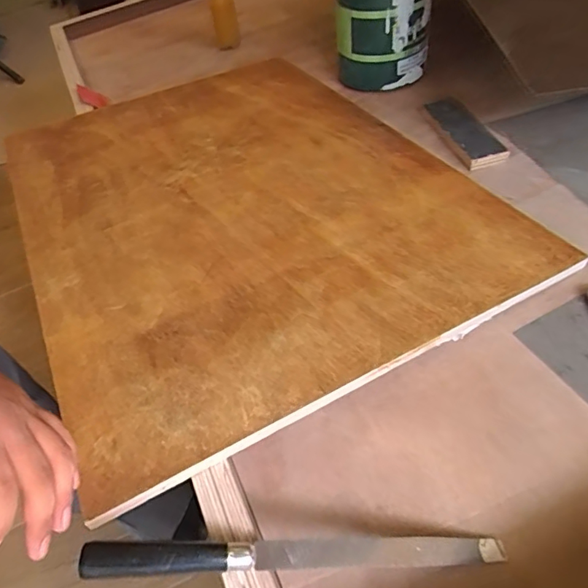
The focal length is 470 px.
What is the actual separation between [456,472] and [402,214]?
0.314 m

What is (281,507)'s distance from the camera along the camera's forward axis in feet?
1.457

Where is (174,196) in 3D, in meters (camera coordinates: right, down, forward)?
(-0.175, -0.143, 0.664)

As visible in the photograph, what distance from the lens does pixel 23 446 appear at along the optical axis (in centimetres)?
29.8

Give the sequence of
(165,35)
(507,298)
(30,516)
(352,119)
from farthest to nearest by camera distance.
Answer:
1. (165,35)
2. (352,119)
3. (507,298)
4. (30,516)

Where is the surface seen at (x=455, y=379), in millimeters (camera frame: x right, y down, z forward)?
(161, 85, 491)

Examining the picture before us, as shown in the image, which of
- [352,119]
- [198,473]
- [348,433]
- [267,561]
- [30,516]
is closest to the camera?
[30,516]

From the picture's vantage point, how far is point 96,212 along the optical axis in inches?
25.01

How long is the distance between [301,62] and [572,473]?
887 millimetres

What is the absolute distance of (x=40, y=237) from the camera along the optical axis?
0.608 metres

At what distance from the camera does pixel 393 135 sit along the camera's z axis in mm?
742

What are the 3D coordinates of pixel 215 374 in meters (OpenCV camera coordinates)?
(-0.079, 0.079, 0.468)

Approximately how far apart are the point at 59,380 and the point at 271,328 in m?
0.225

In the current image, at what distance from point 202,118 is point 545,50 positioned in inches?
21.98

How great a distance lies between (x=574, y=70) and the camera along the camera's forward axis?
0.743 m

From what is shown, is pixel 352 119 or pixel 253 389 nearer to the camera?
pixel 253 389

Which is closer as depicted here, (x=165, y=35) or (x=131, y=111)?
(x=131, y=111)

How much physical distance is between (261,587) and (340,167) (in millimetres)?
532

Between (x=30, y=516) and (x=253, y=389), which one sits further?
(x=253, y=389)

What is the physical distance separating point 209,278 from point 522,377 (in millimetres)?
348

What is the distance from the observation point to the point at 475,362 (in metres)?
0.500

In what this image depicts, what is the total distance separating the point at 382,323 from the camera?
1.646 ft

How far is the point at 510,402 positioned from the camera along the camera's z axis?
1.567ft
